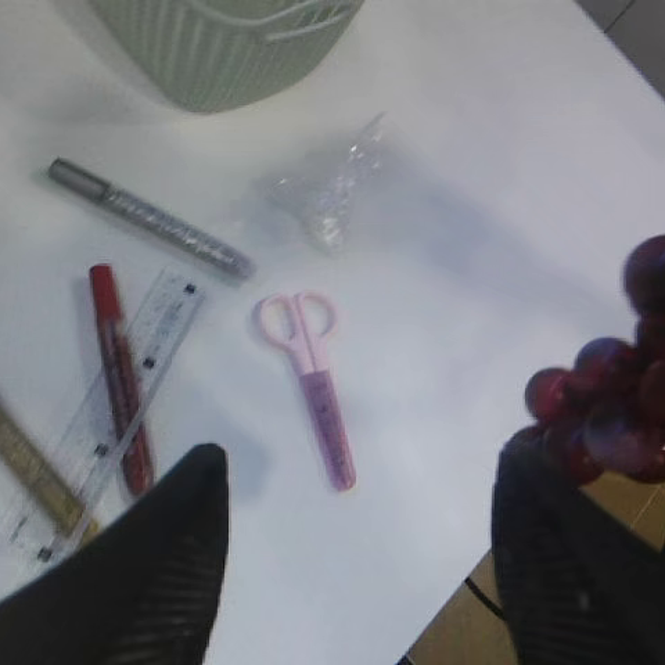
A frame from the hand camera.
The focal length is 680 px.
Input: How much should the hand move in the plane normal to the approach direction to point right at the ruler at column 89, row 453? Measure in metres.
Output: Left by 0.129 meters / down by 0.111 meters.
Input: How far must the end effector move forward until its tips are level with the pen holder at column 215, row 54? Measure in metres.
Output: 0.326 meters.
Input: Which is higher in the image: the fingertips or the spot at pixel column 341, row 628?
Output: The fingertips.
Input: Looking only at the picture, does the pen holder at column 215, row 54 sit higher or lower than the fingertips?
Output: Higher.
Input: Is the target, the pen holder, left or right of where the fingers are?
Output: Left.
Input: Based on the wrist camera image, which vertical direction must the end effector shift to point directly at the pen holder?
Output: Up.
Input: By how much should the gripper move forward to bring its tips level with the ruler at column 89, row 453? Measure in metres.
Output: 0.182 meters.
